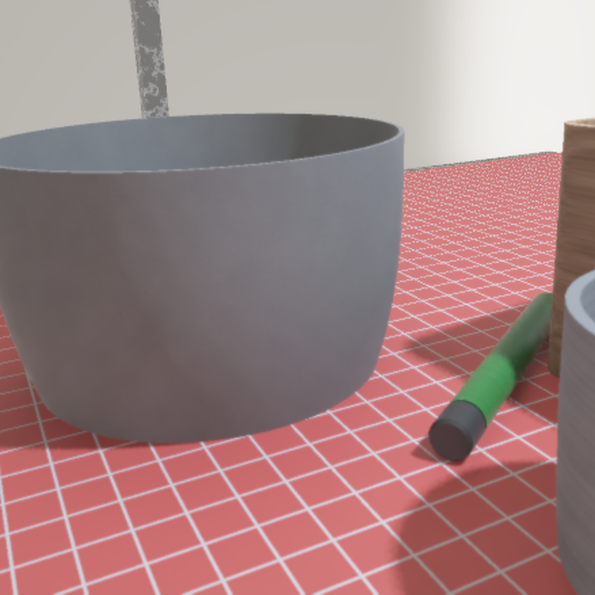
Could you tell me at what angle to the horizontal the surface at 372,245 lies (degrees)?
87
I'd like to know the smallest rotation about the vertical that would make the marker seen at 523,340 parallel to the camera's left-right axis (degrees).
59
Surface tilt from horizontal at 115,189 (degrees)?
90
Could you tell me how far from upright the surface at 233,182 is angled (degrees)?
0
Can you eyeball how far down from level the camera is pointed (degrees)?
20
